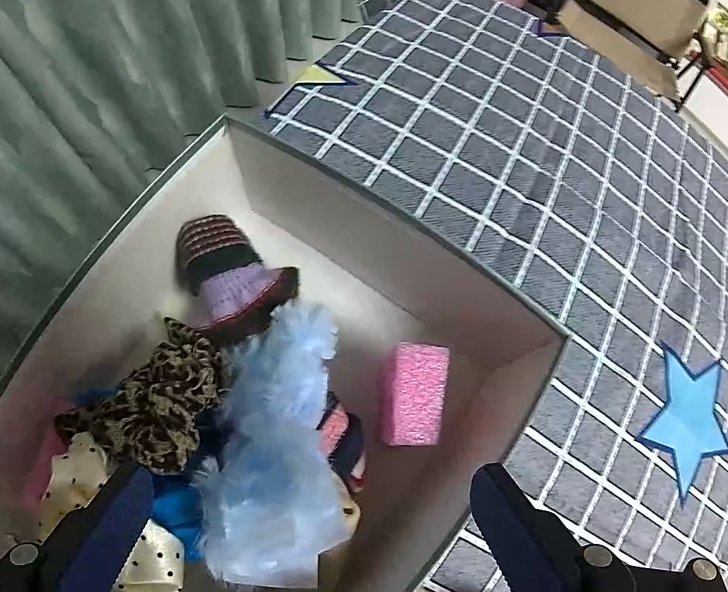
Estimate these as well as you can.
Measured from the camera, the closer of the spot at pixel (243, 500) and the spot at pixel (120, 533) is the spot at pixel (120, 533).
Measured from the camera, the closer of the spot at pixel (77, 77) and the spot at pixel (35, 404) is the spot at pixel (35, 404).
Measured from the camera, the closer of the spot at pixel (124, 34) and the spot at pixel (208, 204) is the spot at pixel (208, 204).
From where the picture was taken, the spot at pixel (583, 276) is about 29.6 centimetres away.
